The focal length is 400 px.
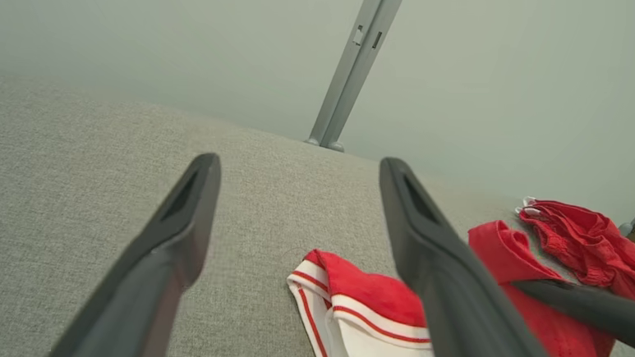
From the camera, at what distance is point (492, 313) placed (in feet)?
0.240

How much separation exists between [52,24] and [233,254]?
0.624 metres

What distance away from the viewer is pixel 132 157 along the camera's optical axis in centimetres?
36.6

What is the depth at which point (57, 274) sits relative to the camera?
0.802 feet

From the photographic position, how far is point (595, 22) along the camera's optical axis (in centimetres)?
87.5

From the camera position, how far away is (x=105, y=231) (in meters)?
0.285

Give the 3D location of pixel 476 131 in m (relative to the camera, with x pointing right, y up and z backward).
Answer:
(0.376, 0.112, -0.973)

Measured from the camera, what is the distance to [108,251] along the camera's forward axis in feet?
0.893

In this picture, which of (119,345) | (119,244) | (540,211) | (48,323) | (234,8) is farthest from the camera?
(234,8)

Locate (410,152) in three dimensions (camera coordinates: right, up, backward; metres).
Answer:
(0.220, 0.063, -0.972)

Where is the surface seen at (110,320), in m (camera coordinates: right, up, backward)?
(-0.034, -0.023, -0.065)

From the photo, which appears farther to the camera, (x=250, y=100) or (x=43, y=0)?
(x=250, y=100)

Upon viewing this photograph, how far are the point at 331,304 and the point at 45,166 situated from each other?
0.843 feet

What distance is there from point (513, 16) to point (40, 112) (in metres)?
0.872

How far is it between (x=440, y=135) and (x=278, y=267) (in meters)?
0.737

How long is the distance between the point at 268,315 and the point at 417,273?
216 mm

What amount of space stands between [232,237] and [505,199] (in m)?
0.466

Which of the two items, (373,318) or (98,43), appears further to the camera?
(98,43)

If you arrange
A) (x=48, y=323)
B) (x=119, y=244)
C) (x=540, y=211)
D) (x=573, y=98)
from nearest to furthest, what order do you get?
(x=48, y=323) < (x=119, y=244) < (x=540, y=211) < (x=573, y=98)

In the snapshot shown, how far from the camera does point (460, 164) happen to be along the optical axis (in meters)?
1.015

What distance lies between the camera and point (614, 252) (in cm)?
48.7

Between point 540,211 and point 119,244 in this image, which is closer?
point 119,244

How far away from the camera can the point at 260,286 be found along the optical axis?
0.301m
